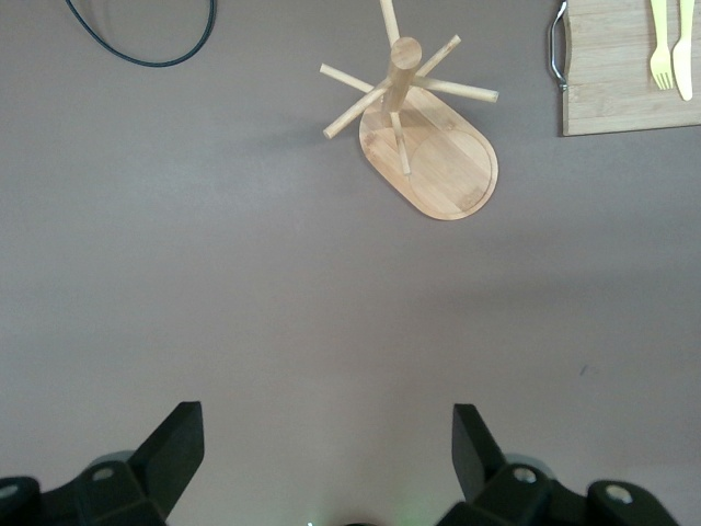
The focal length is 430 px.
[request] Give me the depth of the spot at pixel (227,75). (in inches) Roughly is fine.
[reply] About 24 inches
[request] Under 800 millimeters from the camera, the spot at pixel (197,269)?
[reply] Yep
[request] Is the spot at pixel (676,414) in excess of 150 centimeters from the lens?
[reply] Nope
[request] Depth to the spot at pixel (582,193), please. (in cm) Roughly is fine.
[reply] About 62 centimeters
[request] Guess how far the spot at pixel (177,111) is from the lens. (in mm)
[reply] About 620 millimeters
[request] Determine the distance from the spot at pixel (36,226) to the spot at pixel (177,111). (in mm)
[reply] About 289 millimeters
